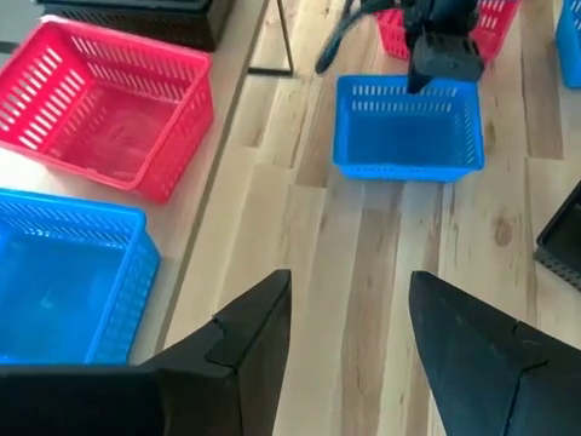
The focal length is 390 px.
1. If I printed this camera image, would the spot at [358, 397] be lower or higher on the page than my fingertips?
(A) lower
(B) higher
A
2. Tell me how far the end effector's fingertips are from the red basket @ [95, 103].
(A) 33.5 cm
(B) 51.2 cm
A
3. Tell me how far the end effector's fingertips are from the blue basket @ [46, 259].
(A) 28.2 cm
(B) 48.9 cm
A
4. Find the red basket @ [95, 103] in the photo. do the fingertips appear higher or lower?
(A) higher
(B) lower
B
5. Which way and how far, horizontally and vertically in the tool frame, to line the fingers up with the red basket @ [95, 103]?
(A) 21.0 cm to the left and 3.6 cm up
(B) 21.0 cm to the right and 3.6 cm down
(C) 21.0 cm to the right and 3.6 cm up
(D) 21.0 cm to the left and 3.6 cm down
A
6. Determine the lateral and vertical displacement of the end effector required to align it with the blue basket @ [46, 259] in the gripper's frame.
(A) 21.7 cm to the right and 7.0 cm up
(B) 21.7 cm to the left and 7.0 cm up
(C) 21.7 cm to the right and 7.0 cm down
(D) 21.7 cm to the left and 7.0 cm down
D
